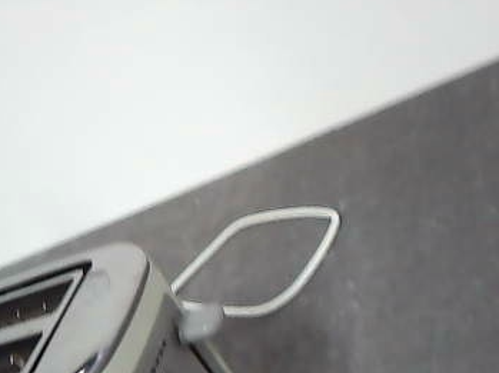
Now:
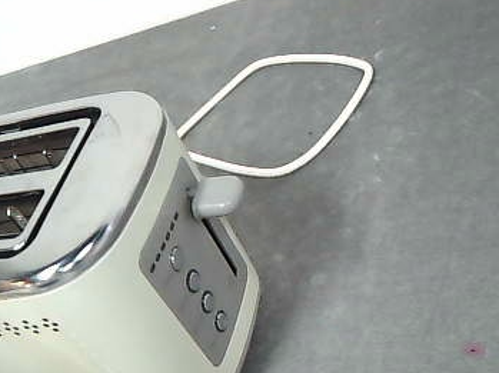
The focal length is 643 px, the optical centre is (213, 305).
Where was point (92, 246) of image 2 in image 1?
out of view
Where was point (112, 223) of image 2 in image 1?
[102, 351]
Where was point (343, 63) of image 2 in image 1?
[313, 215]
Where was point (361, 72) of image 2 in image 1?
[328, 219]
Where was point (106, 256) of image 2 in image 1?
out of view
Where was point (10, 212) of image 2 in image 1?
[13, 359]
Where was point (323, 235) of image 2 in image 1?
[311, 359]
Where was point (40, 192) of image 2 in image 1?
[38, 335]
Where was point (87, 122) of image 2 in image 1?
[81, 272]
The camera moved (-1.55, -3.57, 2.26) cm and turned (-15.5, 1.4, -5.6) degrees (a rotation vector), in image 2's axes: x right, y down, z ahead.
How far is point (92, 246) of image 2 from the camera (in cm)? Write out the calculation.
Same point in image 1: out of view, so can't triangulate
Estimated depth ≈ 31.4 cm
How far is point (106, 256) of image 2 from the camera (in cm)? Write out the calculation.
Same point in image 1: out of view, so can't triangulate
Estimated depth ≈ 31.7 cm
